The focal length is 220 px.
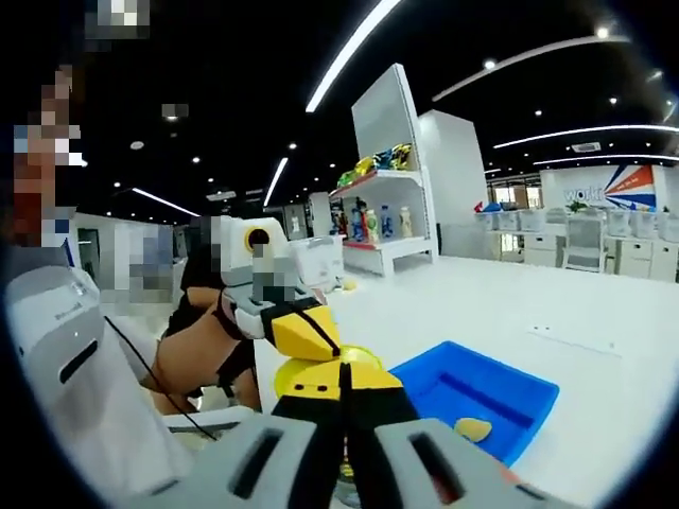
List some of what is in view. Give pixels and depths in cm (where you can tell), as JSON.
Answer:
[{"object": "yellow round lid", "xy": [285, 376]}, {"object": "white table", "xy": [594, 340]}, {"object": "blue open box", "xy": [483, 391], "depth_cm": 25.8}]

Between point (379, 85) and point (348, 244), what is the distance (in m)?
1.184

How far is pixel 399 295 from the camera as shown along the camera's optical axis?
0.821 meters

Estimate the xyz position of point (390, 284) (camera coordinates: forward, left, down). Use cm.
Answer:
(97.2, -17.8, 13.1)

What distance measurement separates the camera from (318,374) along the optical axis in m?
0.088

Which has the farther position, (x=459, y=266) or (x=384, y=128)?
(x=384, y=128)

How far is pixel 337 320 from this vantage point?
0.681 meters

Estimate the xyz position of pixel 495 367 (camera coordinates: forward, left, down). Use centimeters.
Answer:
(24.5, -21.2, 16.4)

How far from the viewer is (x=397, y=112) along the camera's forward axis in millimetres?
1195

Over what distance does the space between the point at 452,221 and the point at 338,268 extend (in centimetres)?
199.1

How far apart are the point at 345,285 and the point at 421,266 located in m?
0.465

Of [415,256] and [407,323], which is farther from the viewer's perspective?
[415,256]

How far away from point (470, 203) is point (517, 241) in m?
0.932

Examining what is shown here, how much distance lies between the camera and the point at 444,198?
2588 mm

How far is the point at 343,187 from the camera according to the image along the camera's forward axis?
1.453 meters

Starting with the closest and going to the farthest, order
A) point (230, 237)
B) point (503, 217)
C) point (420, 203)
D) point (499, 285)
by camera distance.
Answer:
point (230, 237)
point (499, 285)
point (420, 203)
point (503, 217)

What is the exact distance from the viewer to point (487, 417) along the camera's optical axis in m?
0.215

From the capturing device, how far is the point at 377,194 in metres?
1.501
